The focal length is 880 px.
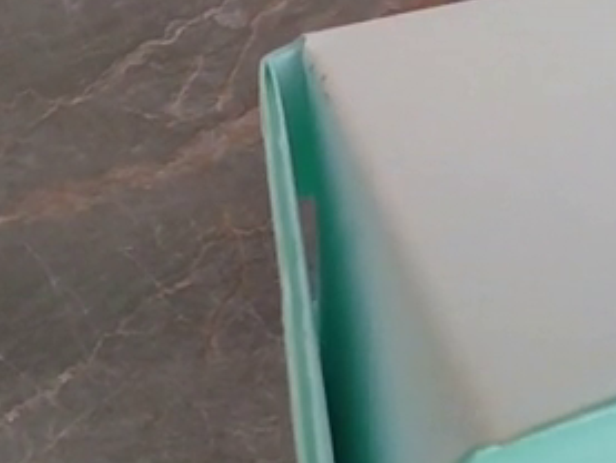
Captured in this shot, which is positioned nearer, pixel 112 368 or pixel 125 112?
pixel 112 368

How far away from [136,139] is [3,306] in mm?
61

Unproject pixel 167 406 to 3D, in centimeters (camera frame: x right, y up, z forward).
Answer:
(-3.7, -4.7, 23.6)

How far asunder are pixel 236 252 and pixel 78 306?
0.046m

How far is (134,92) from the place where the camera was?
0.884 feet

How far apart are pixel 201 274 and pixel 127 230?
25mm

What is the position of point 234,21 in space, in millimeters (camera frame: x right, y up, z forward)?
(-23, 67, 283)

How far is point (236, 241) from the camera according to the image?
0.256 meters

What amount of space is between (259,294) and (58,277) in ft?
0.182

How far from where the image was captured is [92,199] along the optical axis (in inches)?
10.05

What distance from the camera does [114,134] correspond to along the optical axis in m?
0.264

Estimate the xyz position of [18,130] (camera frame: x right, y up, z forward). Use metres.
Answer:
(-0.084, 0.029, 0.260)

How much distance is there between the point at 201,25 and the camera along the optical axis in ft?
0.922

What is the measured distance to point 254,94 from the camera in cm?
27.4

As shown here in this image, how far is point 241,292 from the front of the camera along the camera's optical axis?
25.0cm

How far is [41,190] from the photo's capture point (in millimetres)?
254

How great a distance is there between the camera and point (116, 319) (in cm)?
24.3

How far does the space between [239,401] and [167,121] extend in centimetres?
8.8

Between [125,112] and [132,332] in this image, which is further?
[125,112]

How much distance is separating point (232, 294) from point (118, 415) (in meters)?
0.045
